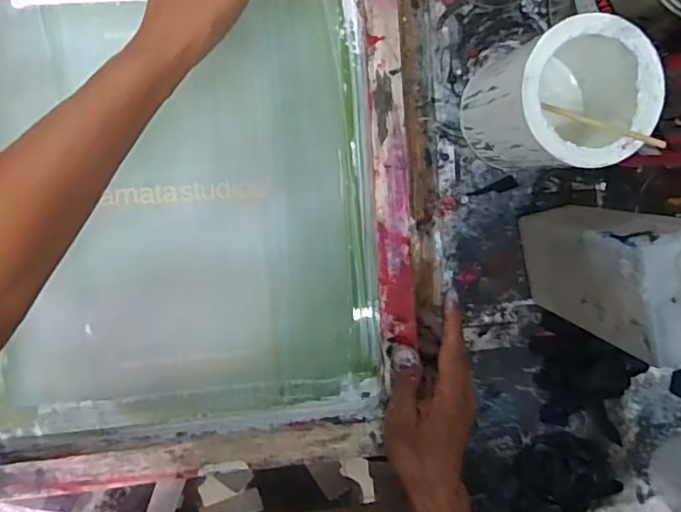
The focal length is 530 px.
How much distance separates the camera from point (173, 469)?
1.478ft

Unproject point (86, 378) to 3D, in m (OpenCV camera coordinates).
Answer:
(-0.224, 0.107, 0.474)

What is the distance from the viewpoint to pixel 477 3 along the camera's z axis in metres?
0.491

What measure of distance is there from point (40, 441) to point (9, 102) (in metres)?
0.292

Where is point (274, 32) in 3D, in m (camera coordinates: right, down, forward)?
(-0.058, -0.200, 0.459)

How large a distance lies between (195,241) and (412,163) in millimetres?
221

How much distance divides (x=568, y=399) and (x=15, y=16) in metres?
0.633

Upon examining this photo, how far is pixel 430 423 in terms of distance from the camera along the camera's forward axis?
1.442ft

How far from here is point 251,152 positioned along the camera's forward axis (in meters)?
0.474

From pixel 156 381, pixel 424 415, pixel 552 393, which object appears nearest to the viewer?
pixel 424 415

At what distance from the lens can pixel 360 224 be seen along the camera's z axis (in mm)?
484

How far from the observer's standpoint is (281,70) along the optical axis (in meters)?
0.463

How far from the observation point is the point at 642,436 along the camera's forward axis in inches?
23.06

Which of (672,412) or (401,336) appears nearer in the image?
(401,336)

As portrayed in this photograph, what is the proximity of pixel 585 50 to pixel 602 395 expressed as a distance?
34.7cm

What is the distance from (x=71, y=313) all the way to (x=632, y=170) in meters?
0.564

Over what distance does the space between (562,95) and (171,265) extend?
0.394 metres

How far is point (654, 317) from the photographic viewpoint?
0.357 metres

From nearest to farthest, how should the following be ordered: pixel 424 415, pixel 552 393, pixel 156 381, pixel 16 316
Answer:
pixel 16 316, pixel 424 415, pixel 156 381, pixel 552 393

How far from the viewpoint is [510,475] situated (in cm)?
57.9

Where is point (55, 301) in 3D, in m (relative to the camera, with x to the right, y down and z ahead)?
(-0.244, 0.038, 0.458)

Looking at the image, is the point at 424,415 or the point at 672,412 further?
the point at 672,412

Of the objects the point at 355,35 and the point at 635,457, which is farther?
the point at 635,457
